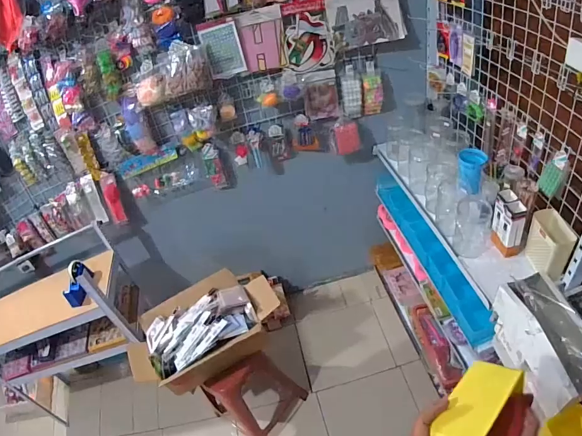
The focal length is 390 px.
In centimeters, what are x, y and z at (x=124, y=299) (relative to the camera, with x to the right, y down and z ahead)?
(-71.7, 31.1, 150.5)

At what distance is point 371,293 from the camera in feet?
6.108

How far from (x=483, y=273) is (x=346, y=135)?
80.5 centimetres

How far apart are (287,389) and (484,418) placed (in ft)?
4.448

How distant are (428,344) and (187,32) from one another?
1.425m

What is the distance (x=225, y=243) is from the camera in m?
1.755

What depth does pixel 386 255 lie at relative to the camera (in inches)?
71.68

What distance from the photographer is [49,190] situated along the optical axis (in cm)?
139.7

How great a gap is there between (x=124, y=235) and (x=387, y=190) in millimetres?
1119

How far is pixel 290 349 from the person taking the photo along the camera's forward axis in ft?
5.881

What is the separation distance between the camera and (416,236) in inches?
51.31

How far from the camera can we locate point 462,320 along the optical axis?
1.060 metres

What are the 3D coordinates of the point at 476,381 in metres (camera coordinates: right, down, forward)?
(0.235, 0.213, 0.429)

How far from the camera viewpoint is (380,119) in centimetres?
148.6

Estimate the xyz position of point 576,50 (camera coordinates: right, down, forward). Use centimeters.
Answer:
(37.7, -25.9, 40.3)

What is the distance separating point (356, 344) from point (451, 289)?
2.446ft

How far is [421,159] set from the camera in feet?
3.917
